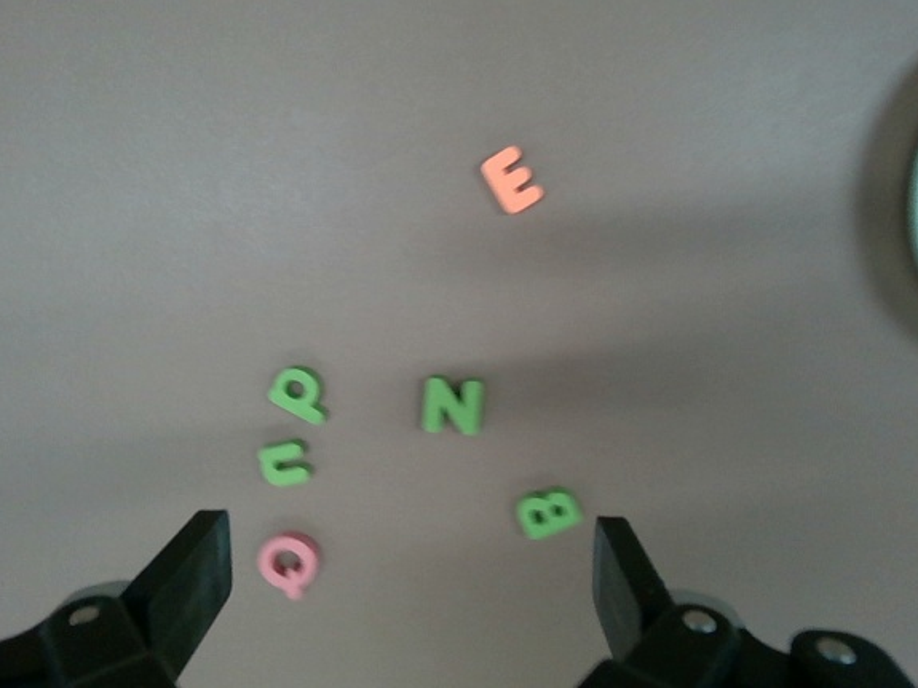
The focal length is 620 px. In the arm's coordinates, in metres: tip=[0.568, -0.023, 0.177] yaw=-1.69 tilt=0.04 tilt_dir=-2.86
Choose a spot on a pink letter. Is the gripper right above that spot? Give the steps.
Pink letter: pixel (289, 562)
Spot straight below the gripper: (428, 384)
Gap right in the image ≈ -0.084 m
Gap up in the image ≈ -0.109 m
Image right, in the arm's axes = (cos(yaw), sin(yaw)) = (cos(-1.69), sin(-1.69)) = (-0.119, -0.993)
Image up, in the arm's axes = (-sin(yaw), cos(yaw)) = (0.993, -0.119)
Move = gap right × image right + gap up × image up = -0.084 × (-0.119, -0.993) + (-0.109) × (0.993, -0.119) = (-0.098, 0.096) m
New position = tip + move = (0.568, -0.023) + (-0.098, 0.096) = (0.470, 0.073) m
Length of the move = √((-0.098)² + 0.096²) = 0.137 m
Lined up (within 0.02 m)? 0.137 ≥ 0.02, so no
